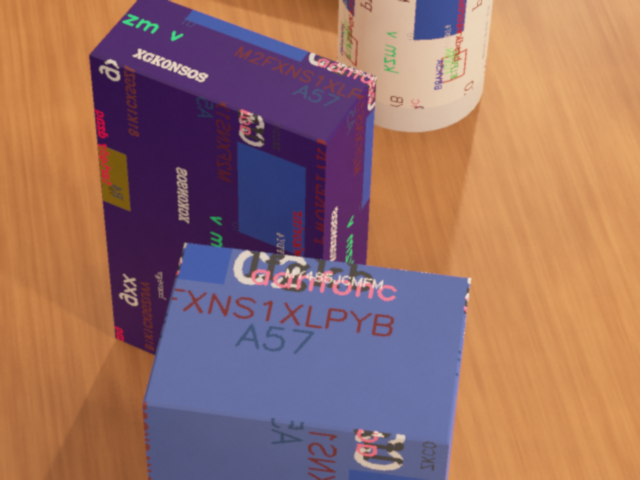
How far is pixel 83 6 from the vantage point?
95.2 cm

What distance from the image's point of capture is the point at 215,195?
717 mm

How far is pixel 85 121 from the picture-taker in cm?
90.0

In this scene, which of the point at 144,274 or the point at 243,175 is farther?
the point at 144,274

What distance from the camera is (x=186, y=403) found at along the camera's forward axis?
57.8 cm

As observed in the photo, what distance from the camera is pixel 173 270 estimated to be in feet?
2.499

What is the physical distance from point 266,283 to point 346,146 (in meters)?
0.096

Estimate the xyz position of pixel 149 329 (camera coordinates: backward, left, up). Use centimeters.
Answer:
(-79.8, 6.9, -3.6)

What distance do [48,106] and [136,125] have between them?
204mm

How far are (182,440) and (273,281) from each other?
5.8 cm

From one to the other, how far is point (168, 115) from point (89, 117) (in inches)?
8.26

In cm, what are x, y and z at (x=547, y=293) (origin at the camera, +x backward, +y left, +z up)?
(-83.6, -9.6, -2.3)

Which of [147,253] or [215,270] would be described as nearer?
[215,270]

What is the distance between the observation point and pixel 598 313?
0.829 m

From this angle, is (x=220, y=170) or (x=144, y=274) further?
(x=144, y=274)

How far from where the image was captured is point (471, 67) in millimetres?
884

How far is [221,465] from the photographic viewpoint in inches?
23.44
